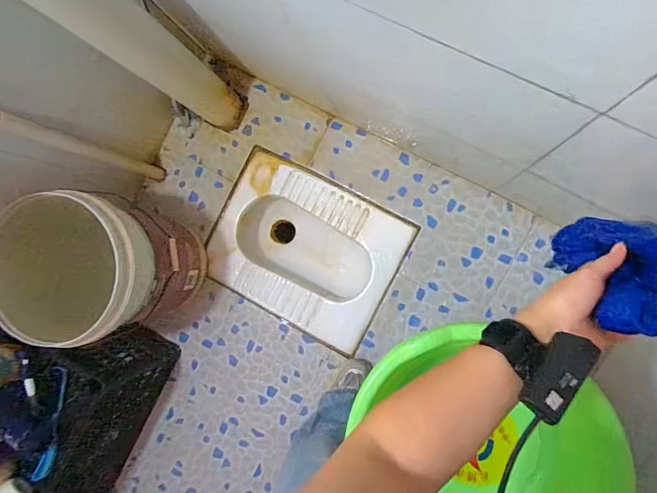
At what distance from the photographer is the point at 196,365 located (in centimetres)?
114.8

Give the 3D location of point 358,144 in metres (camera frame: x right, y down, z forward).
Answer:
(0.084, -0.278, 1.050)

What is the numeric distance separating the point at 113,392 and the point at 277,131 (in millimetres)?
810

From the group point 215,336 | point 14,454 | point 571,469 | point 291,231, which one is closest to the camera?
point 571,469

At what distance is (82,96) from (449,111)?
2.782 feet

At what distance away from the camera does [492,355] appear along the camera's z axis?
1.073 ft

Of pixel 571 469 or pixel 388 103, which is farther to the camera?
pixel 388 103

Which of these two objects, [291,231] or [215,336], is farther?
[291,231]

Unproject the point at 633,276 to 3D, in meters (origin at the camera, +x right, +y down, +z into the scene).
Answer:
(0.293, 0.029, 0.348)

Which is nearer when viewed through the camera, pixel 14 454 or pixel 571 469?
pixel 571 469

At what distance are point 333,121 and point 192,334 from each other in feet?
2.373

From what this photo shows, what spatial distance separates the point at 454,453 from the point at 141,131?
3.592 feet

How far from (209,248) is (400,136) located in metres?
0.615

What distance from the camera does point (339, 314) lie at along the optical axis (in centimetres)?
107.7

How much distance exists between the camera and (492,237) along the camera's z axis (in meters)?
0.974

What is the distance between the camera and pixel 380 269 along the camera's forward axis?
3.448ft

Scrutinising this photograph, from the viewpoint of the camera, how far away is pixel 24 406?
0.911m

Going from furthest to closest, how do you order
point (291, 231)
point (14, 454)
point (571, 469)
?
point (291, 231) > point (14, 454) > point (571, 469)

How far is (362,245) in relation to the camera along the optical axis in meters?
1.063

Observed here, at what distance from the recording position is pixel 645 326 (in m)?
0.323

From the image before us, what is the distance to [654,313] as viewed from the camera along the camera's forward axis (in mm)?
321

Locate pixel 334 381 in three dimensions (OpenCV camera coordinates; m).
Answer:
(0.021, 0.365, 1.049)

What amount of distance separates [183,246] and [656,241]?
37.34 inches
